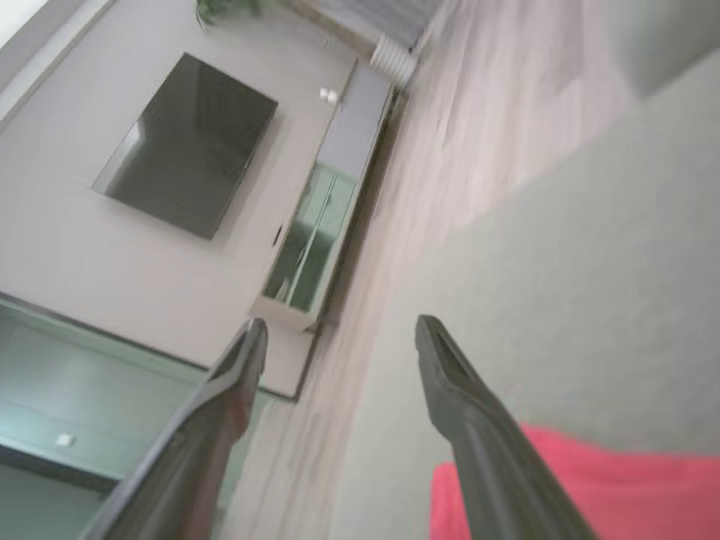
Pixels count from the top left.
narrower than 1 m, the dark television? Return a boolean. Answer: true
